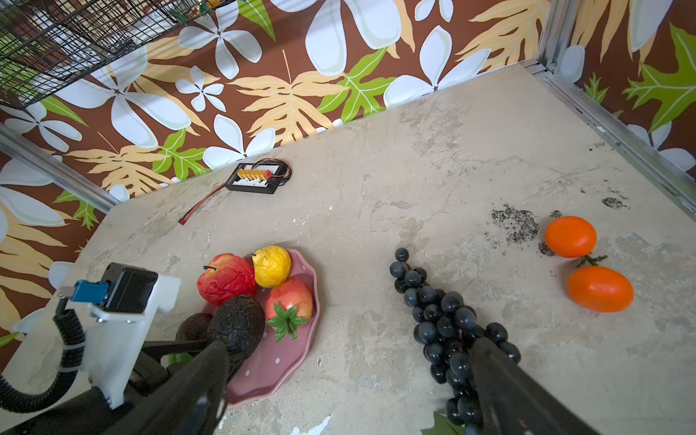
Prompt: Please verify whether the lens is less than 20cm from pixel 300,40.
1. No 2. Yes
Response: 1

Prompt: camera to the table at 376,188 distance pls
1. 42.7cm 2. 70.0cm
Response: 1

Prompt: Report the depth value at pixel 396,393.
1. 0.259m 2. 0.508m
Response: 1

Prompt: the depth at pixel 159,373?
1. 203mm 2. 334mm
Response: 1

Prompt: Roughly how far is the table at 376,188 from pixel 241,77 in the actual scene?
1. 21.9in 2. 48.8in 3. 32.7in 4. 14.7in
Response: 4

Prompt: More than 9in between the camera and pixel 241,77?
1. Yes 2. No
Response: 1

